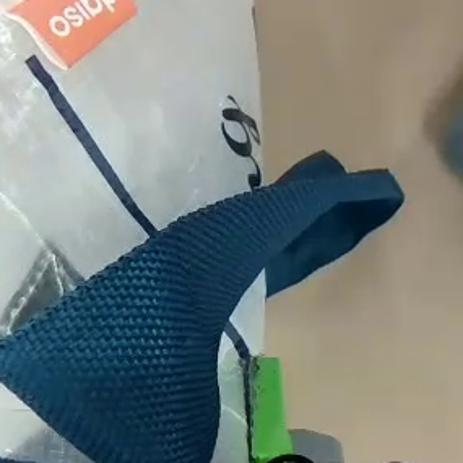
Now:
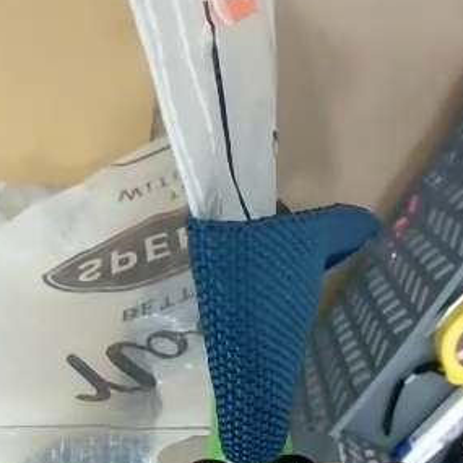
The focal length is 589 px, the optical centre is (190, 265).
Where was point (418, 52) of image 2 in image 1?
out of view
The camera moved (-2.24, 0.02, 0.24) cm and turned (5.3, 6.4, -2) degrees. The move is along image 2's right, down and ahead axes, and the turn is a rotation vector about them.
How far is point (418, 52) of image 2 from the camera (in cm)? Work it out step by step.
Same point in image 1: out of view, so can't triangulate
Estimated depth ≈ 33.3 cm
